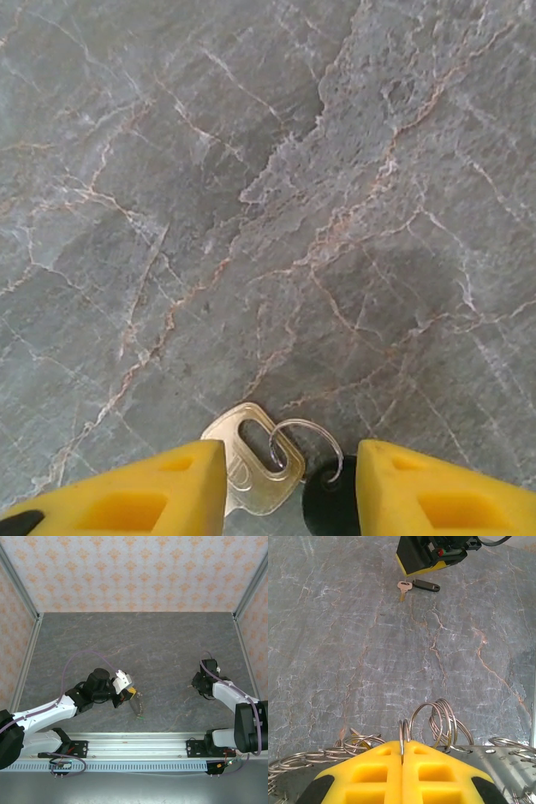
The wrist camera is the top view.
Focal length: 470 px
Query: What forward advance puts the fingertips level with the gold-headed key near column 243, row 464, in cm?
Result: 1.4 cm
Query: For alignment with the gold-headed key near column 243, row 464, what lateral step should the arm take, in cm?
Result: left: 1.2 cm
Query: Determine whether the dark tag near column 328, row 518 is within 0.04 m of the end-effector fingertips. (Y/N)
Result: Y
